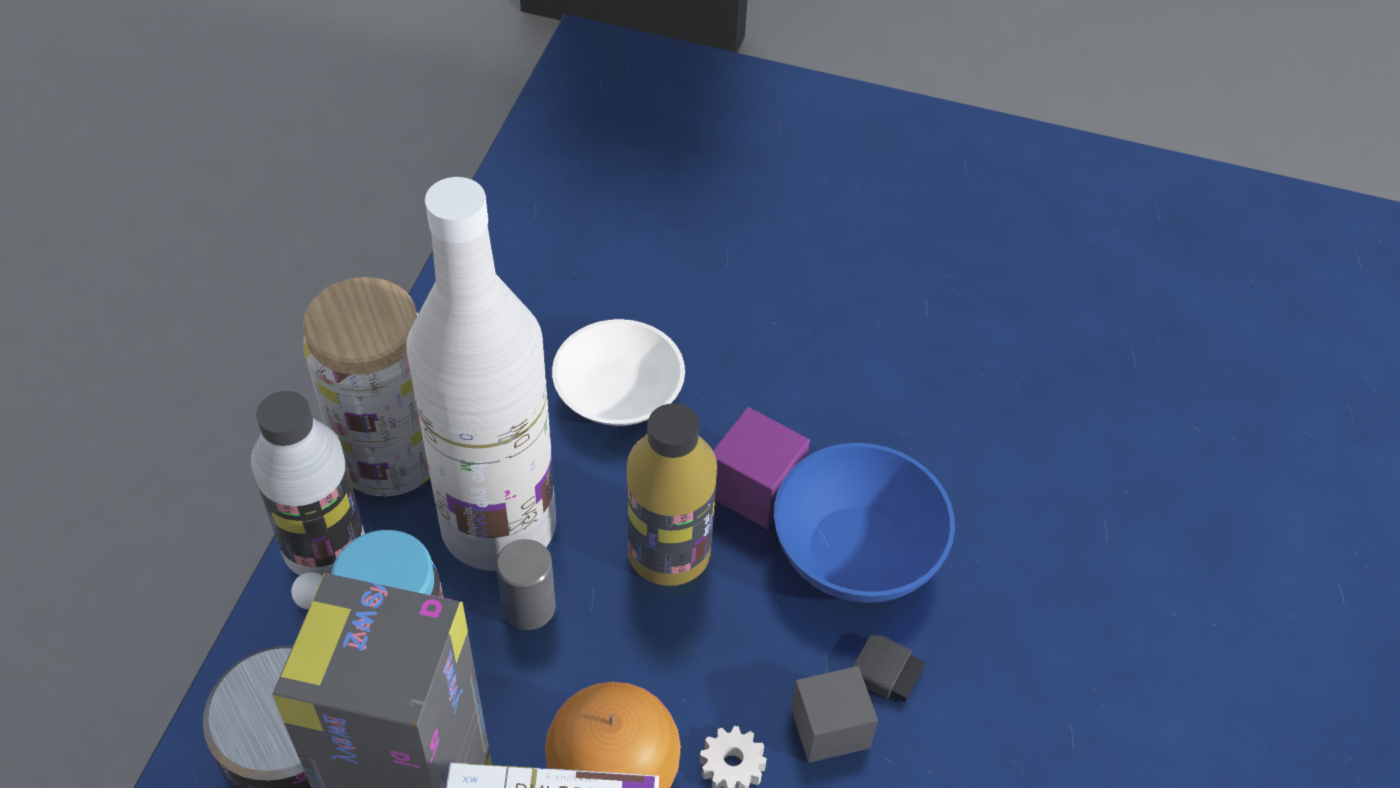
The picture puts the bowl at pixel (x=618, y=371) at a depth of 42.6 inches.
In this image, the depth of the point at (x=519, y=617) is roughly 37.3 inches.
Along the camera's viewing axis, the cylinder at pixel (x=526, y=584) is 36.1 inches out.
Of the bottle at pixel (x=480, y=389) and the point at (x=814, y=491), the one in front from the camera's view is the bottle at pixel (x=480, y=389).
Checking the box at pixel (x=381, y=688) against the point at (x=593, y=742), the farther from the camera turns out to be the point at (x=593, y=742).
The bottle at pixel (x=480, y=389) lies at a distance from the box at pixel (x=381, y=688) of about 7.4 inches.
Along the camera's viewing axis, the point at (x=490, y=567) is 38.7 inches out.
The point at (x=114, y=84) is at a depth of 83.7 inches.
